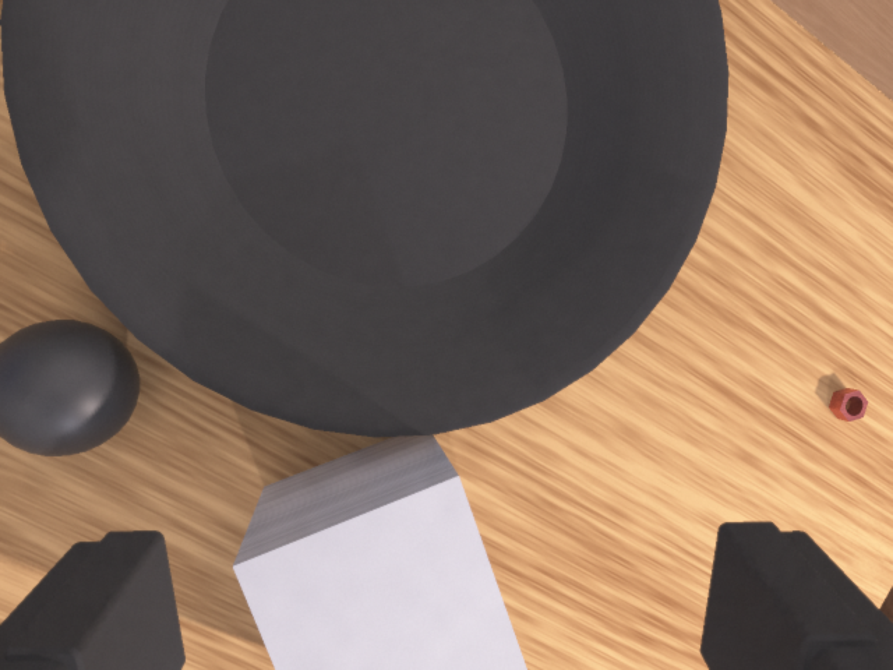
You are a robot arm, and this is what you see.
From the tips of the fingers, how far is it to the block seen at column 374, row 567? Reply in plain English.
Straight-line range from the fingertips to the block seen at column 374, row 567: 36 mm.
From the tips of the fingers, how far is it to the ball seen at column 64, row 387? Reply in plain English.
Straight-line range from the fingertips to the ball seen at column 64, row 387: 96 mm.
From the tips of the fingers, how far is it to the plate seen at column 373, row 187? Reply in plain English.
Straight-line range from the fingertips to the plate seen at column 373, row 187: 111 mm.
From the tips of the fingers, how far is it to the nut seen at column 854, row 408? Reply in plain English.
Straight-line range from the fingertips to the nut seen at column 854, row 408: 176 mm.
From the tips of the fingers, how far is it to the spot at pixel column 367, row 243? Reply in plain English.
Straight-line range from the fingertips to the spot at pixel column 367, row 243: 101 mm.
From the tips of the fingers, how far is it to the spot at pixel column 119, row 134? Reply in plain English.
Straight-line range from the fingertips to the spot at pixel column 119, row 134: 131 mm.
